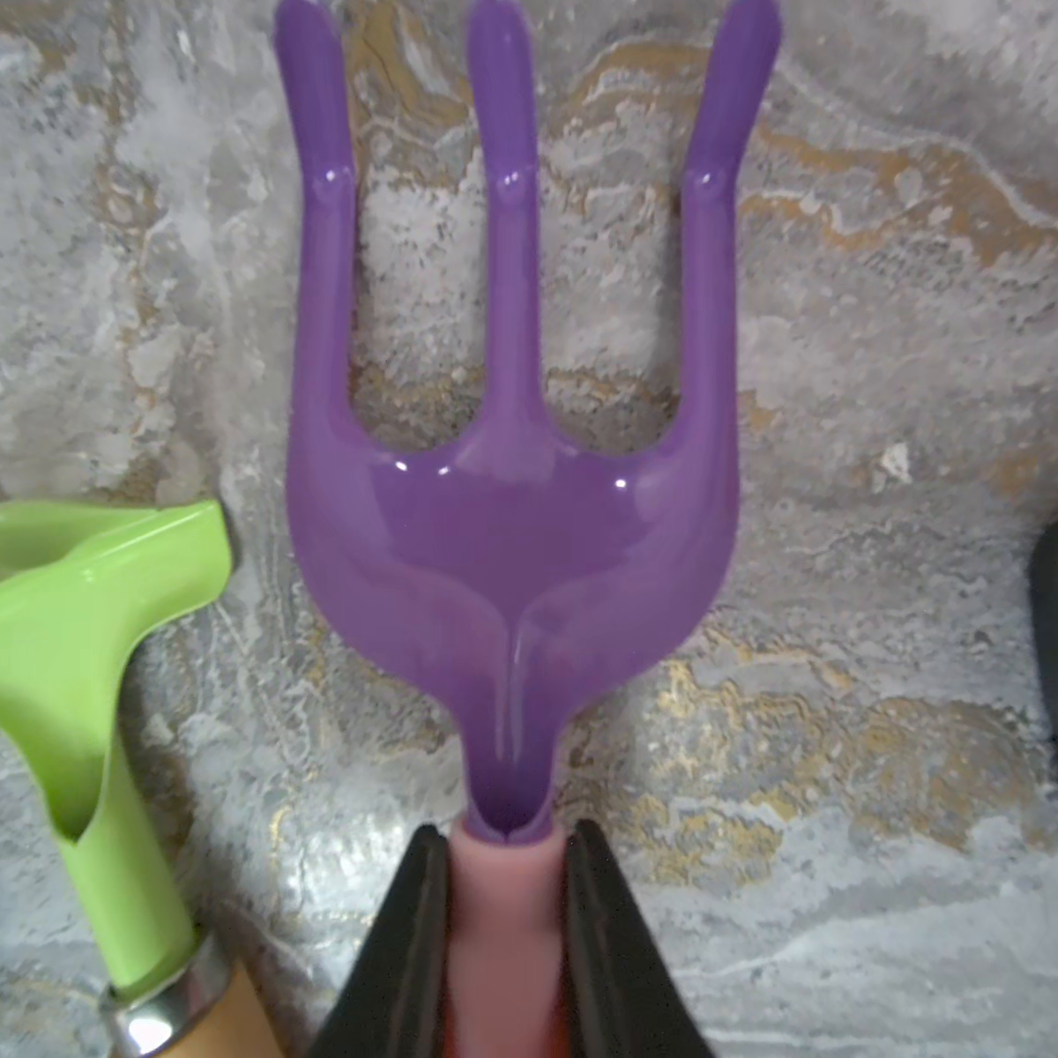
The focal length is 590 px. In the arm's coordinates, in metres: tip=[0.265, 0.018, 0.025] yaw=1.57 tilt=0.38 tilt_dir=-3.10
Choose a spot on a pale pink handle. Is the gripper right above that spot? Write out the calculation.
Pale pink handle: at (505, 879)
Spot straight below the gripper: (513, 858)
Error right in the image ≈ -0.001 m
Error up in the image ≈ 0.008 m (measured in the arm's xy plane; from this camera angle, the point appears below the landing spot)
Image right, in the arm's axes = (cos(yaw), sin(yaw)) = (cos(1.57), sin(1.57)) = (0.001, 1.000)
Image up, in the arm's axes = (-sin(yaw), cos(yaw)) = (-1.000, 0.001)
Move = error right · image right + error up · image up = -0.001 · (0.001, 1.000) + 0.008 · (-1.000, 0.001) = (-0.008, -0.001) m
Goal = tip + move = (0.265, 0.018) + (-0.008, -0.001) = (0.257, 0.017) m
Distance to move = √((-0.008)² + (-0.001)²) = 0.008 m
Lined up (within 0.02 m)? 0.008 < 0.02, so yes
